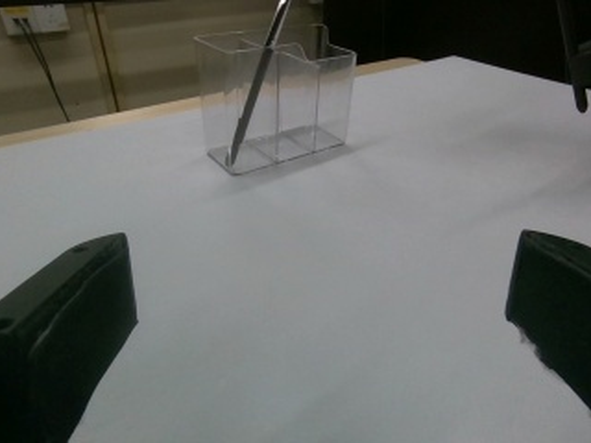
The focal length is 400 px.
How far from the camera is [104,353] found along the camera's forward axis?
74 millimetres

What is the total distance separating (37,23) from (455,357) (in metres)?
1.416

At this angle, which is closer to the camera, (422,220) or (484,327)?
(484,327)

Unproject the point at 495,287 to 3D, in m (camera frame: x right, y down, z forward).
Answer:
(0.119, 0.039, 0.242)

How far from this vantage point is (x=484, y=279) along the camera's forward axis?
24.6cm

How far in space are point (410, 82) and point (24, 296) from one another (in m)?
0.585

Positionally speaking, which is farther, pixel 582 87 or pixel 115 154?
pixel 115 154

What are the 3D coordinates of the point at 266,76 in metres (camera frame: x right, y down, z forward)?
(-0.022, -0.110, 0.303)

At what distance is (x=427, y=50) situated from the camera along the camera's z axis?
138.5 cm

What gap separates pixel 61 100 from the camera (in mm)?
1293

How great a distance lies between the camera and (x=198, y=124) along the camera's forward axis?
427 millimetres

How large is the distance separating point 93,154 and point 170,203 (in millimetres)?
123

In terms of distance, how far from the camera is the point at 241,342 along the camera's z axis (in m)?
0.202

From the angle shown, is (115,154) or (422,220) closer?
(422,220)

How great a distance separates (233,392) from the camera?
179 millimetres

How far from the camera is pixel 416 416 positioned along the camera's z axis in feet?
0.572

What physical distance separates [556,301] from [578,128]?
0.468 meters
